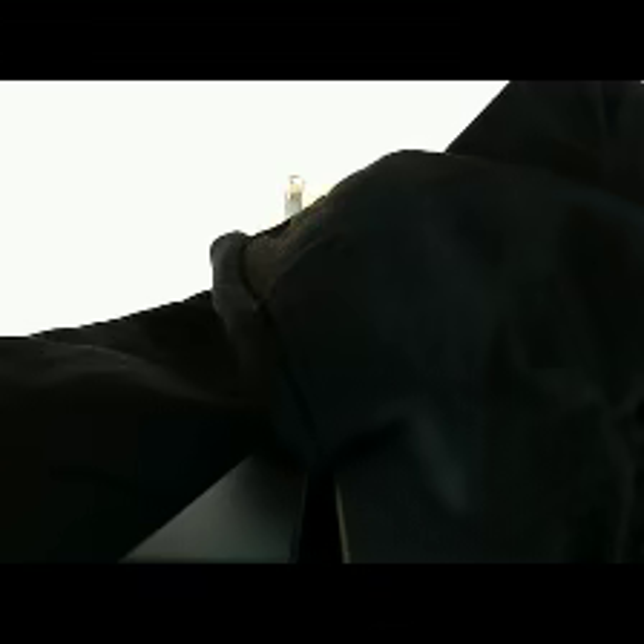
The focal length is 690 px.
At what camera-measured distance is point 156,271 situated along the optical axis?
0.336 metres

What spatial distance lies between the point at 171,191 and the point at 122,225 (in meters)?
0.028

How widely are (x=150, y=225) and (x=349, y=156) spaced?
0.361ft

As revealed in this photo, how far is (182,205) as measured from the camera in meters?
0.333

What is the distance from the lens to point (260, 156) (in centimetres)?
34.1

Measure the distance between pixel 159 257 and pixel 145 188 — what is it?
0.033 meters

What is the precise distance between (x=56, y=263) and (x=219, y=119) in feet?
0.344

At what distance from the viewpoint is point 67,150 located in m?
0.316

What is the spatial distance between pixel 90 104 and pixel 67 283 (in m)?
0.083

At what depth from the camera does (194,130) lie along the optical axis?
1.083 ft

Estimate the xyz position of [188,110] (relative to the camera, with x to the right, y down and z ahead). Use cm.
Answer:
(-5.3, -10.6, 32.8)

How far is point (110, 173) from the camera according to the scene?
324 millimetres

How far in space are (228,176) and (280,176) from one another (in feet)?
0.092

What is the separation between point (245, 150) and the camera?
339mm

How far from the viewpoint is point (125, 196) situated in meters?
0.325

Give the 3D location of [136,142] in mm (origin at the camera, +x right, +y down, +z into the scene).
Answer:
(-77, -90, 326)

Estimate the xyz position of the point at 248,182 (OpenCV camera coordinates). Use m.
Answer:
(-0.025, -0.074, 0.342)

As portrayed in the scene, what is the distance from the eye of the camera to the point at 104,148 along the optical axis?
0.321 metres
